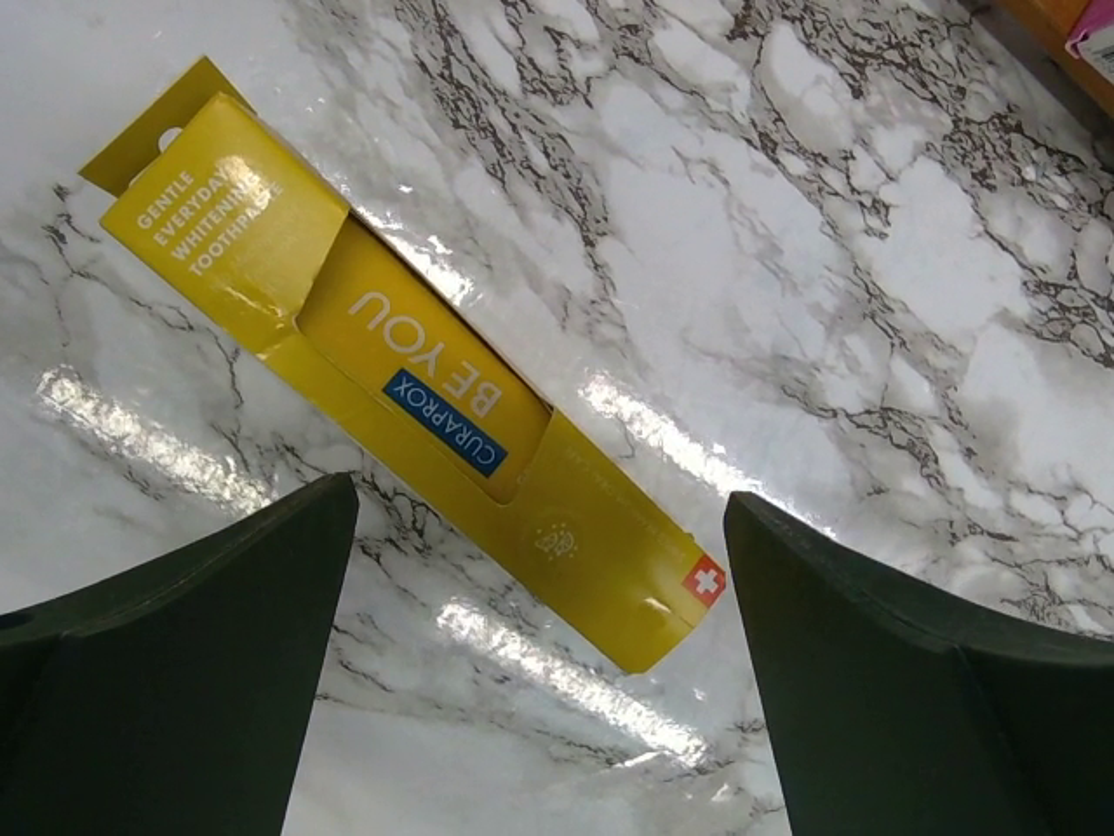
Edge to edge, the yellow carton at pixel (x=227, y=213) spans 38 mm.
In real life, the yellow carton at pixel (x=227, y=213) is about 166 mm long.
